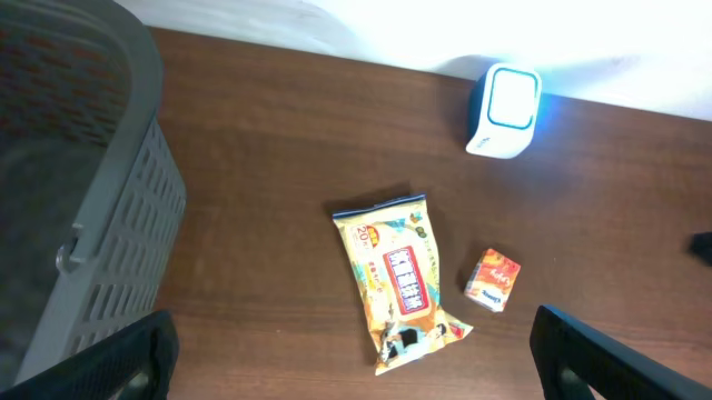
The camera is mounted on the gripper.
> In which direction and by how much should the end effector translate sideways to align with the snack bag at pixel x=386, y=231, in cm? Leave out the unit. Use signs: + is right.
3.9
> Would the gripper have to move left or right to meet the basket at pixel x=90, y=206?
left
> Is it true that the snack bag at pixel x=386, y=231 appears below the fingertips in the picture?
no
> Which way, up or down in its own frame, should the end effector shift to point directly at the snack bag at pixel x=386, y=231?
down
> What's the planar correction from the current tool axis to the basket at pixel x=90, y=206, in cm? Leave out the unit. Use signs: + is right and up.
[-15.4, -2.1]
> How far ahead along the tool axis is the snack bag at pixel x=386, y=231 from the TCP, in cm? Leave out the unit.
35.9
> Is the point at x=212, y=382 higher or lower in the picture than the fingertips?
lower
